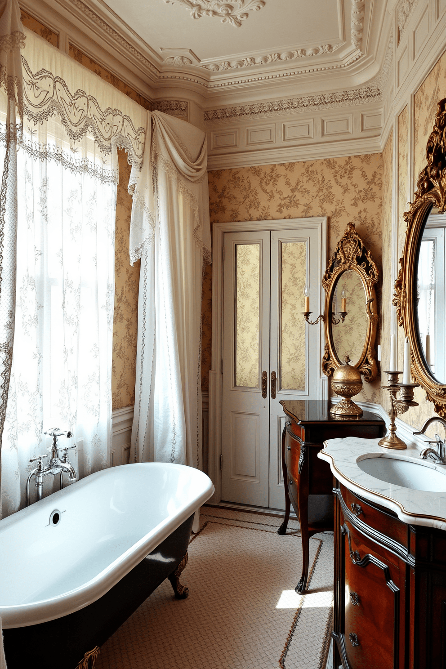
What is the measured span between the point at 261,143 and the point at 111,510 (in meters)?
2.78

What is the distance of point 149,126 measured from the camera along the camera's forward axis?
2.94m

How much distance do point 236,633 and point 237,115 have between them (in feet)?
11.1

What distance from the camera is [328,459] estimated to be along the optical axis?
5.48 ft

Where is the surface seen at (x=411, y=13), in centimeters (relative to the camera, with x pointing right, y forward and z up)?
(86, 207, 146)

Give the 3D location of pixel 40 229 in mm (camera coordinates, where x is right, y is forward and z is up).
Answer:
(-866, 2152, 499)

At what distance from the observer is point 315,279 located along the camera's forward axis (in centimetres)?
335

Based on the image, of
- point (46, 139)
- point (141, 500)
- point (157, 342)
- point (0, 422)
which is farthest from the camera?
point (157, 342)

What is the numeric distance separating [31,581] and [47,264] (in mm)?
1423

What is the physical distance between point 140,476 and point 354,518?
1454 millimetres

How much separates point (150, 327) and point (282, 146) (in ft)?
5.56

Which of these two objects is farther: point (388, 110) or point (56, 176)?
point (388, 110)

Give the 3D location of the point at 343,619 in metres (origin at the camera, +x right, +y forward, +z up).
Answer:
(0.45, 1.69, -1.06)

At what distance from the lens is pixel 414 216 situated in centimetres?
188

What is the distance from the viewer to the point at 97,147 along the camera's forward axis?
2541 mm

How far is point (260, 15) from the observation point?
2588mm

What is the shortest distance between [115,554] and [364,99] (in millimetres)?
3305

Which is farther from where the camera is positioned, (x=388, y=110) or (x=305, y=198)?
(x=305, y=198)

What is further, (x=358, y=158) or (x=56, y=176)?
(x=358, y=158)

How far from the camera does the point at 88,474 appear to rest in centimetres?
253

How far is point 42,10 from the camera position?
2271 millimetres

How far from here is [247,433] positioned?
354 cm

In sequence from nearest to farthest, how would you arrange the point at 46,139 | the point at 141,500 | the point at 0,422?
the point at 0,422, the point at 46,139, the point at 141,500
